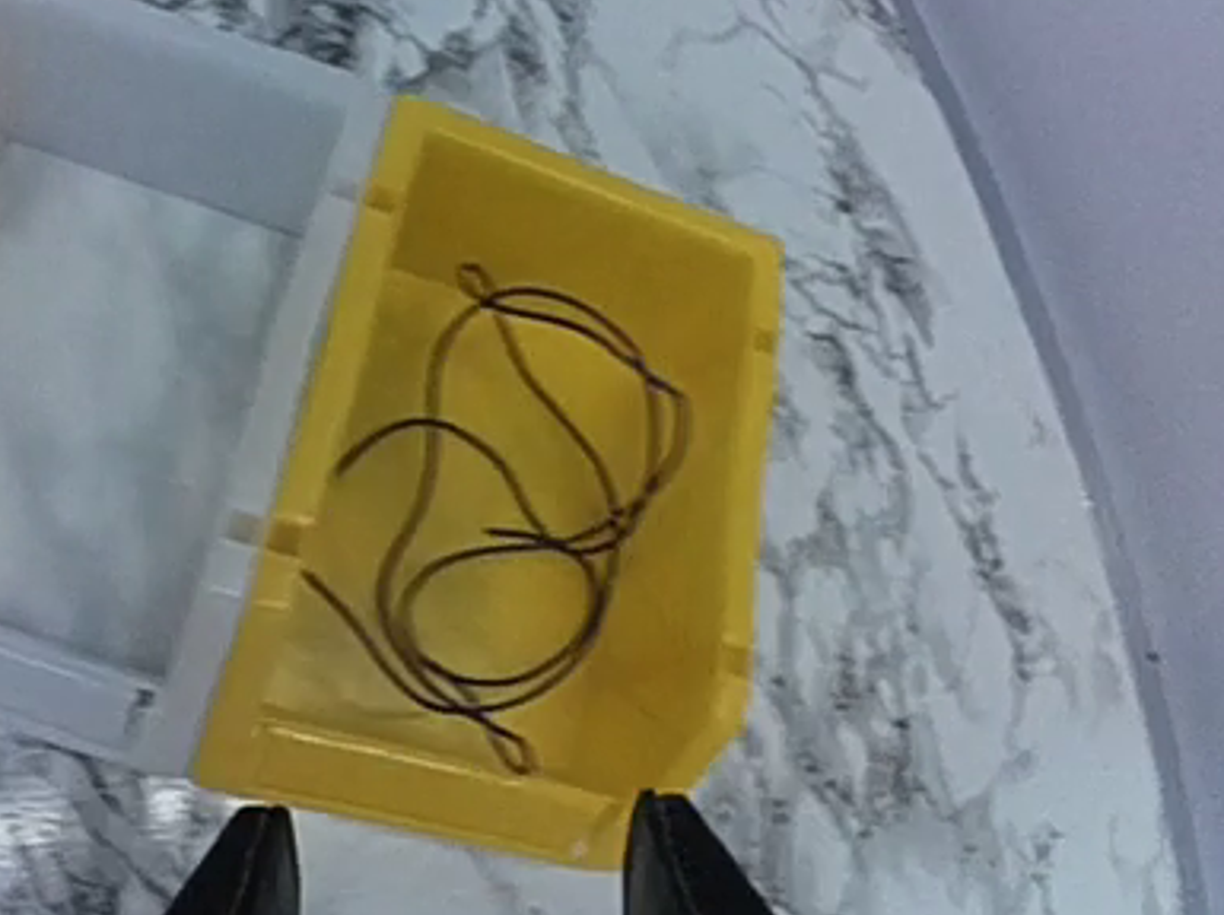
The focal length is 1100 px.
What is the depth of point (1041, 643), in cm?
37.4
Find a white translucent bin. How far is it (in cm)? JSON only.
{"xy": [17, 424], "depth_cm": 29.6}
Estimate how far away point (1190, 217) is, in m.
0.39
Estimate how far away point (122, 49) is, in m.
0.28
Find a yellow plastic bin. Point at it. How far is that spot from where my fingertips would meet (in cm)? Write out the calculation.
Where the fingertips would meet: pixel (465, 852), depth ≈ 9.4 cm
Yellow plastic bin: pixel (306, 725), depth ≈ 24.5 cm
Forward = object depth − fingertip depth = 24.5 − 9.4 = 15.1 cm
Right of the fingertips ≈ -3.6 cm
Down from the fingertips ≈ 5.0 cm
Distance = √(forward² + right² + down²) = √(15.1² + (-3.6)² + 5.0²) = 16.3 cm
